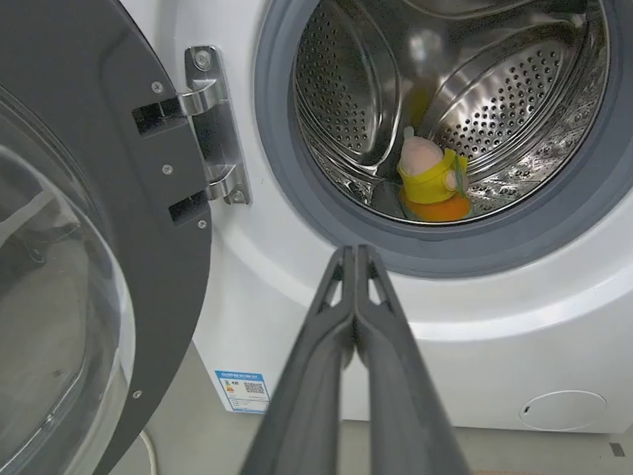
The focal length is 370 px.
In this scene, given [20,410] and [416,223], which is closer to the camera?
[20,410]

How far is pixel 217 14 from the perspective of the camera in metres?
0.29

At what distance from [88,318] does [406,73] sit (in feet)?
1.89

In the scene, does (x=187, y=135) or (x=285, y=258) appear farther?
(x=285, y=258)

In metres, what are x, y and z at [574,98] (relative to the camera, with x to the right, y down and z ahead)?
(0.409, -0.222, 0.536)

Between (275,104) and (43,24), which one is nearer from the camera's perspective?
(43,24)

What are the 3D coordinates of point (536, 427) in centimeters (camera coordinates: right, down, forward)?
(32.4, 28.4, 50.6)

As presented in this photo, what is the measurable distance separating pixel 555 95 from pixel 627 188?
1.168 feet

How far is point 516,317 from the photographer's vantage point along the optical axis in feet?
1.30

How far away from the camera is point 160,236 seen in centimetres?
30.1

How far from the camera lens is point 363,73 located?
0.64 metres

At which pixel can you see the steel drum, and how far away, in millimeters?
[489, 85], 597 millimeters

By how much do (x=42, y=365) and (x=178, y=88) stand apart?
23.4 cm

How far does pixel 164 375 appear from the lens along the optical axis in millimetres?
350

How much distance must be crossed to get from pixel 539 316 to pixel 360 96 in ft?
1.56

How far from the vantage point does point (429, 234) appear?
17.25 inches

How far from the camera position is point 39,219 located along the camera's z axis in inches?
9.33

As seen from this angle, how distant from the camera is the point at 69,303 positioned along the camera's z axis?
10.59 inches
